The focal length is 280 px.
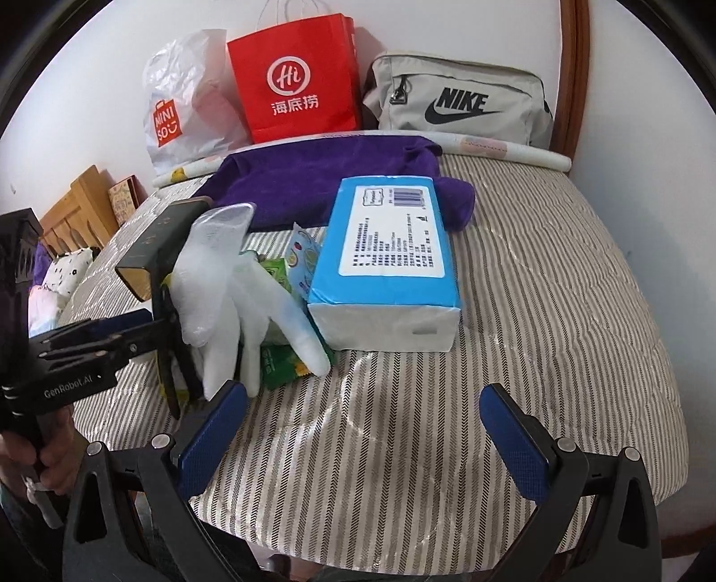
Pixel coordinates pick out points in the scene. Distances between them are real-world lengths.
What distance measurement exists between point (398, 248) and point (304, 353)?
0.088 metres

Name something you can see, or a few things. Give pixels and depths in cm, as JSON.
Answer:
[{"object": "striped mattress", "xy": [537, 278], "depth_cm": 22.7}, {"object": "glove", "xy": [237, 287], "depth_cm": 16.7}, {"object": "purple cloth", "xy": [322, 179], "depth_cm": 35.6}, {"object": "red paper bag", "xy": [296, 76], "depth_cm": 36.7}, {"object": "blue tissue pack", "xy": [389, 251], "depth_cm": 16.8}, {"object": "grey Nike pouch", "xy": [457, 103], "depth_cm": 35.9}]

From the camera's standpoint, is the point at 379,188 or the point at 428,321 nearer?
the point at 428,321

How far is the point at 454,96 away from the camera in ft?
1.160

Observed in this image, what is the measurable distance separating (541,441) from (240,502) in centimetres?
17.2

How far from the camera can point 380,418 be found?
0.540ft

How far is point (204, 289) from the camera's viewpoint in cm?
16.4

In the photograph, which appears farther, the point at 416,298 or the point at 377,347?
the point at 377,347

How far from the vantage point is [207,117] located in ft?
1.284

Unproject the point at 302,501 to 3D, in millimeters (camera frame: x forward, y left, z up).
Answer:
(134, 37, -120)

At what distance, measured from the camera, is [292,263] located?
0.590 ft

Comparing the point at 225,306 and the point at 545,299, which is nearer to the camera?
the point at 225,306

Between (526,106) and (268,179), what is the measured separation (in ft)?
1.556

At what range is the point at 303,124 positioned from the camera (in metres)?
0.448

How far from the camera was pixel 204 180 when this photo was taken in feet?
1.472

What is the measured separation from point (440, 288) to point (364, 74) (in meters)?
0.548

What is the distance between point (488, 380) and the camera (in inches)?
6.74

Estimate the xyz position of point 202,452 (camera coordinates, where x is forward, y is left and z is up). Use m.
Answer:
(0.066, 0.050, -0.046)
